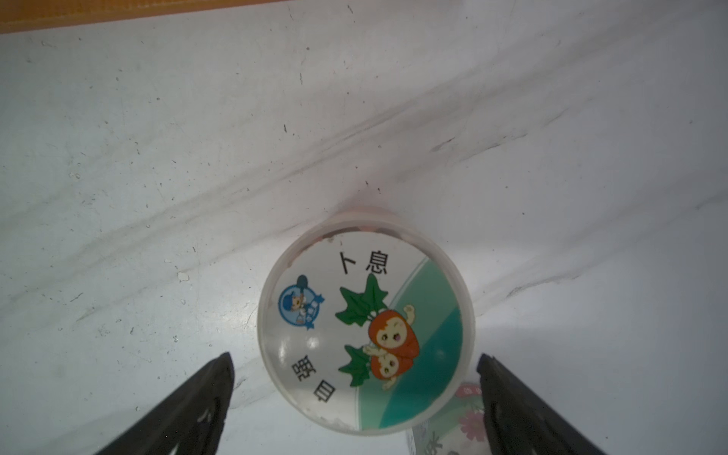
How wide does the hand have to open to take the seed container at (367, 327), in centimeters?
About 8.2 centimeters across.

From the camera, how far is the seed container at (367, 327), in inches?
Depth: 3.8 inches.

